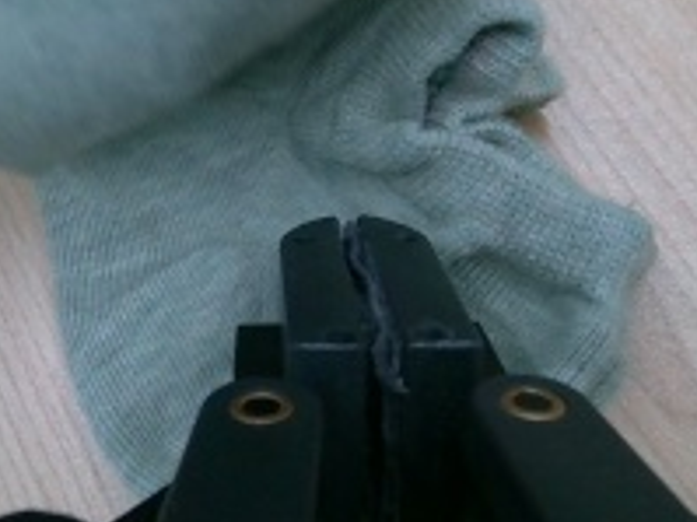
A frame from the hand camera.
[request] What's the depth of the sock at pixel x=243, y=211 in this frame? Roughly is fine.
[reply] The sock at pixel x=243, y=211 appears at a camera distance of 0.10 meters.
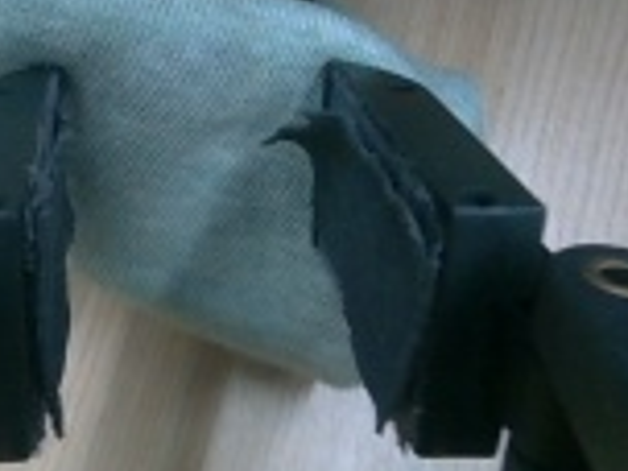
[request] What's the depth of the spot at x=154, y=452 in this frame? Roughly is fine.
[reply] The spot at x=154, y=452 appears at a camera distance of 0.13 meters.
